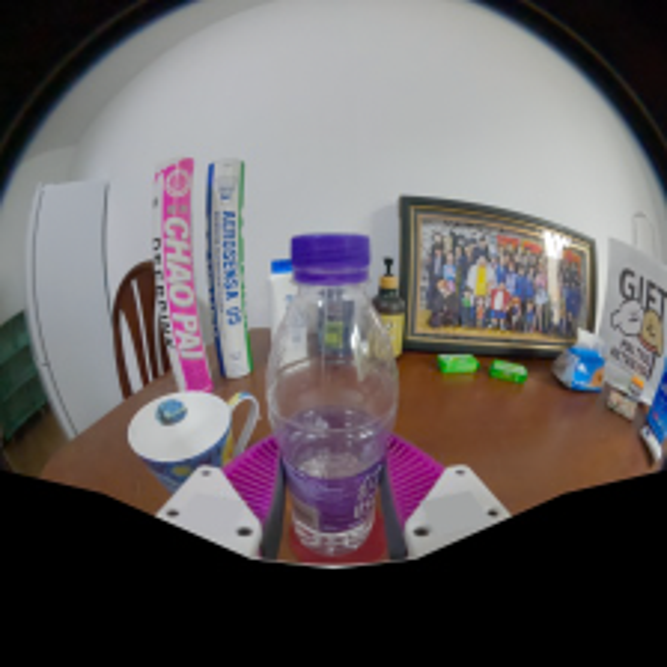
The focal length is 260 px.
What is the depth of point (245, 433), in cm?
24.4
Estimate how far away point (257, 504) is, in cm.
7.6
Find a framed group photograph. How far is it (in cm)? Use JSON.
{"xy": [474, 278], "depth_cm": 51.1}
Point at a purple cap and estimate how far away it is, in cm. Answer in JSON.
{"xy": [317, 257], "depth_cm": 8.5}
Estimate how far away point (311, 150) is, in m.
0.546
